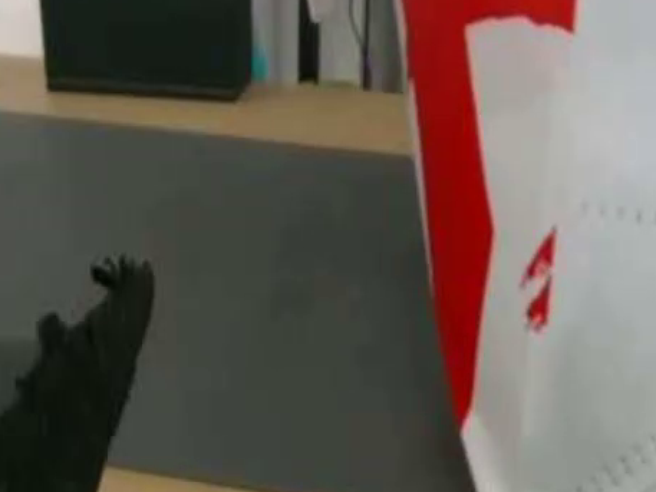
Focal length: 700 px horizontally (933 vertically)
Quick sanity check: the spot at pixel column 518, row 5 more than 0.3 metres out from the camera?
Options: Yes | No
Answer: No
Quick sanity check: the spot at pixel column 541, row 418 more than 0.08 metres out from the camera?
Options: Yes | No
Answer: Yes
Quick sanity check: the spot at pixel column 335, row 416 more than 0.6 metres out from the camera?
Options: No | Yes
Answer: No
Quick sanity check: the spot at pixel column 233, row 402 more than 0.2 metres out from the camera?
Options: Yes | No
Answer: Yes
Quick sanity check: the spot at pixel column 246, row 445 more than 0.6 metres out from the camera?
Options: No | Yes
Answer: No
